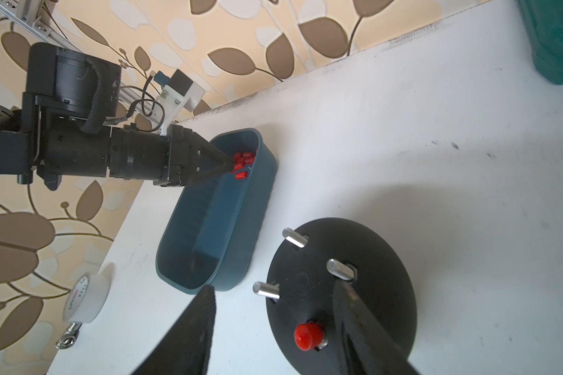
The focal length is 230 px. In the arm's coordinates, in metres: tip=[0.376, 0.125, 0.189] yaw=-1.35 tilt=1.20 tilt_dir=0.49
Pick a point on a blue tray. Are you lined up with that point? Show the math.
Blue tray: at (206, 247)
Going straight down, the gripper lands at: (334, 317)
Error right in the picture ≈ -0.263 m
Error up in the picture ≈ 0.126 m
Picture right, in the arm's axes = (cos(yaw), sin(yaw)) = (cos(-1.35), sin(-1.35)) = (0.219, -0.976)
Picture up, in the arm's axes = (-sin(yaw), cos(yaw)) = (0.976, 0.219)
Move = error right × picture right + error up × picture up = -0.263 × (0.219, -0.976) + 0.126 × (0.976, 0.219) = (0.065, 0.284) m
Target = tip + move = (0.376, 0.125) + (0.065, 0.284) = (0.441, 0.409) m
Distance to move = √(0.065² + 0.284²) = 0.291 m
Lined up (within 0.02 m)? 0.291 ≥ 0.02, so no
